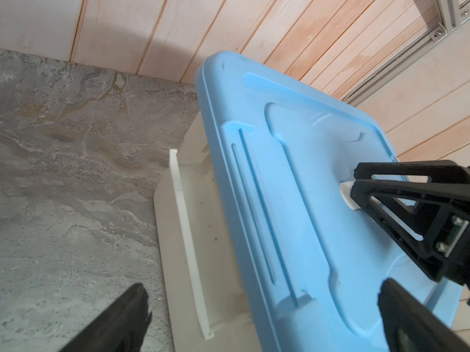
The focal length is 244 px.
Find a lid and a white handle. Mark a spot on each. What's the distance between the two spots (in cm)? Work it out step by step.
Lid: pixel (298, 194), depth ≈ 16.6 cm
White handle: pixel (349, 196), depth ≈ 20.8 cm
Offset in the image plane ≈ 5.0 cm
Depth offset = 20.8 − 16.6 = 4.2 cm
Distance = √(offset in the image plane² + depth offset²) = √(5.0² + 4.2²) = 6.5 cm
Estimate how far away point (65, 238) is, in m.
0.212
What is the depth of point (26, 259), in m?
0.190
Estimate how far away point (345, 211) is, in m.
0.195
